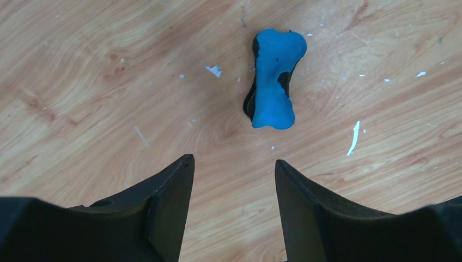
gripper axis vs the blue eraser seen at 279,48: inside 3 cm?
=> No.
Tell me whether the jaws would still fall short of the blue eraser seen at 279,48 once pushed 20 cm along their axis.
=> No.
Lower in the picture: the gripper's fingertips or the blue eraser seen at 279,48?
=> The gripper's fingertips.
